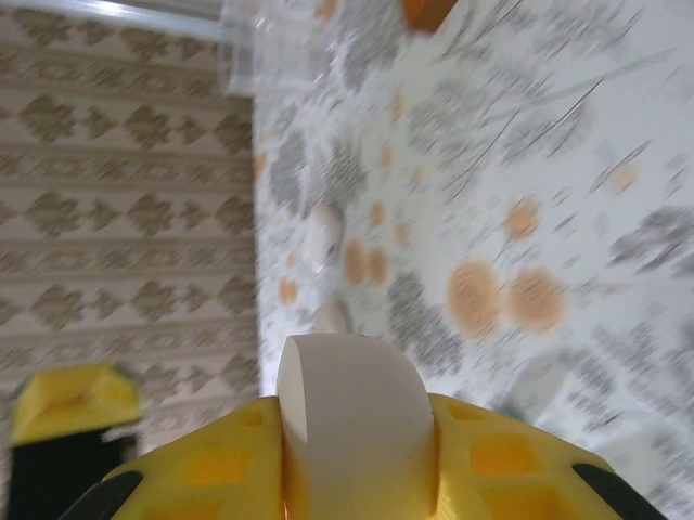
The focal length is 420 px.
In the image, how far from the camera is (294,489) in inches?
2.94

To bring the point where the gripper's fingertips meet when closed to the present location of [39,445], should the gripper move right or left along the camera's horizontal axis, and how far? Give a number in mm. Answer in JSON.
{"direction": "left", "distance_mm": 134}

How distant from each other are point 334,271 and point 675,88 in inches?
11.72

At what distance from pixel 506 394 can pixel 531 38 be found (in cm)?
16.8

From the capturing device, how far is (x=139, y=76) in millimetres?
671

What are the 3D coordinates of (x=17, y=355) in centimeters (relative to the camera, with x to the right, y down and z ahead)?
(-49.4, 14.3, 62.2)

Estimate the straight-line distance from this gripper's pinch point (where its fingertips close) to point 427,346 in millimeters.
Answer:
183

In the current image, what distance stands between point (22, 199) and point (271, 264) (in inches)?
15.07

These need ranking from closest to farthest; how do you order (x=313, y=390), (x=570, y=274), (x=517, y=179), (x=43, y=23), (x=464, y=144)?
(x=313, y=390) → (x=570, y=274) → (x=517, y=179) → (x=464, y=144) → (x=43, y=23)

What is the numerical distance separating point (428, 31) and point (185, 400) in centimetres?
69.3

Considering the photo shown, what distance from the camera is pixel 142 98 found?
675 mm

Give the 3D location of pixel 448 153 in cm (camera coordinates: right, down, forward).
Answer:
(5.7, -6.1, 24.3)

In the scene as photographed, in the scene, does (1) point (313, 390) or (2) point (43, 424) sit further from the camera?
(2) point (43, 424)

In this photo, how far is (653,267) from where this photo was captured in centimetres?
14.6

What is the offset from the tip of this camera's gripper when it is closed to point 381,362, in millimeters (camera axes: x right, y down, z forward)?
(5, -15, -6)

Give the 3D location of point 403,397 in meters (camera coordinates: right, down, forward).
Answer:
(0.010, 0.026, 0.081)

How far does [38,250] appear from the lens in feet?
2.06

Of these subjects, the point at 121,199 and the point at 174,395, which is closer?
the point at 121,199

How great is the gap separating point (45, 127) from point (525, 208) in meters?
0.71

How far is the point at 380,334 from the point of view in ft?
1.07

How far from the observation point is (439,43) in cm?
24.5

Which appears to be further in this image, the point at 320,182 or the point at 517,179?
the point at 320,182

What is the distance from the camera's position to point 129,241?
678 mm

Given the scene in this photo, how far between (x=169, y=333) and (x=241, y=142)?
35.1cm

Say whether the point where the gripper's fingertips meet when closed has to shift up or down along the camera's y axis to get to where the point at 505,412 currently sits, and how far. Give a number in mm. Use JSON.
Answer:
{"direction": "down", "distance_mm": 41}

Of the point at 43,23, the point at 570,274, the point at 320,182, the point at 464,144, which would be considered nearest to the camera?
the point at 570,274

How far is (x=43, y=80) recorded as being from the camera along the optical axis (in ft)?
2.03
